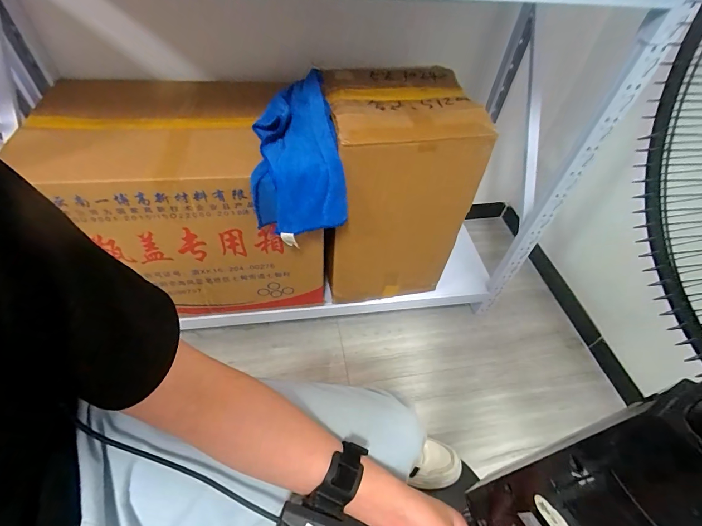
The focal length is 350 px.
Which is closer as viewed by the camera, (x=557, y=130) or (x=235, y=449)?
(x=235, y=449)

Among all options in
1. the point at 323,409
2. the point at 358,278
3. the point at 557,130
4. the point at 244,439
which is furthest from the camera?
the point at 557,130

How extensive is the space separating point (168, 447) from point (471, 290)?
38.11 inches

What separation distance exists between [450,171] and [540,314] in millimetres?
798

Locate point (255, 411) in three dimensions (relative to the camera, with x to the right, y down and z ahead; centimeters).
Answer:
(-9.2, 14.2, 33.9)

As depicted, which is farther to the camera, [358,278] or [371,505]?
[358,278]

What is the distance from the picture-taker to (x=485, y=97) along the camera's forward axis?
38.29 inches

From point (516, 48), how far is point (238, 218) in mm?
802

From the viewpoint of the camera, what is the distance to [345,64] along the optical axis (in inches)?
33.46

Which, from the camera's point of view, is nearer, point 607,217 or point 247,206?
point 247,206

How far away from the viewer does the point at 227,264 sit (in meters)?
0.824

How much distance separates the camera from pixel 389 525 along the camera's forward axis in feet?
1.161

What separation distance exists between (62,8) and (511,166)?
4.552ft

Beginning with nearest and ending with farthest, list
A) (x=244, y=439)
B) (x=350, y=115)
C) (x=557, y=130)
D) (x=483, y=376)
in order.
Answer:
(x=244, y=439) → (x=350, y=115) → (x=483, y=376) → (x=557, y=130)

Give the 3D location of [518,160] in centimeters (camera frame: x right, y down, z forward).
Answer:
(63.1, -38.6, 133.3)

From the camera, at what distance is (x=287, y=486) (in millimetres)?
355

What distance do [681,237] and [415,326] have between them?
2.348 ft

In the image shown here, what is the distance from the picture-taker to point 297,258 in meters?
0.841

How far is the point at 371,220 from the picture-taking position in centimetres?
81.6

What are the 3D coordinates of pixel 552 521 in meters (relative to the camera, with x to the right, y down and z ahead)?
(0.162, 0.207, 0.283)

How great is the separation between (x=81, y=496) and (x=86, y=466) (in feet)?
0.078

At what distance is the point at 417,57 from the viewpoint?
0.782 meters

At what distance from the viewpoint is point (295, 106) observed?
2.375 ft
